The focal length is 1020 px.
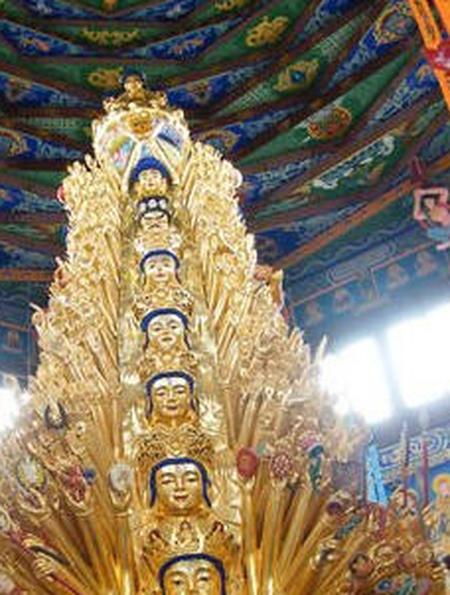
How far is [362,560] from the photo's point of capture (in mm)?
4371

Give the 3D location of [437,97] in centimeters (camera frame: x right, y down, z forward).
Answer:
(185, -174, 923)

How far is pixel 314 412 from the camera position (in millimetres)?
5299

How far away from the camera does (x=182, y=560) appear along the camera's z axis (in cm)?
464

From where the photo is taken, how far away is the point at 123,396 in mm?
5383

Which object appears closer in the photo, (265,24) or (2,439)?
(2,439)

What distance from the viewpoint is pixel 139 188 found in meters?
6.65

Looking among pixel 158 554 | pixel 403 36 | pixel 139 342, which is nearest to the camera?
pixel 158 554

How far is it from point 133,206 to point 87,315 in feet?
3.48

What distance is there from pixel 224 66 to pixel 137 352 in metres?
5.09

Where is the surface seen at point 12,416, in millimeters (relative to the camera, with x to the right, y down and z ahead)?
(-1155, 644, 5474)

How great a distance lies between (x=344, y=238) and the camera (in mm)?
10054

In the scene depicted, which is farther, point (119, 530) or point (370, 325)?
point (370, 325)

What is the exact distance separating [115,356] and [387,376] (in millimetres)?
4104

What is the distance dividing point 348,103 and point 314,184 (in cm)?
80

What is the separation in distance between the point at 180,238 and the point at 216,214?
0.99 ft

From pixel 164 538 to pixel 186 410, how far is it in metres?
0.76

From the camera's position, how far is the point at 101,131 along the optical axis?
708 cm

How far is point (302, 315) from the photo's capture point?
10024 millimetres

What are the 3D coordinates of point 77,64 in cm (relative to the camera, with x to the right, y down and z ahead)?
(-143, -225, 999)

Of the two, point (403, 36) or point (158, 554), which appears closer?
point (158, 554)

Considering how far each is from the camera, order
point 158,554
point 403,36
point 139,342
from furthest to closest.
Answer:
point 403,36 > point 139,342 > point 158,554

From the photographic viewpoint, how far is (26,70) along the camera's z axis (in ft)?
32.0
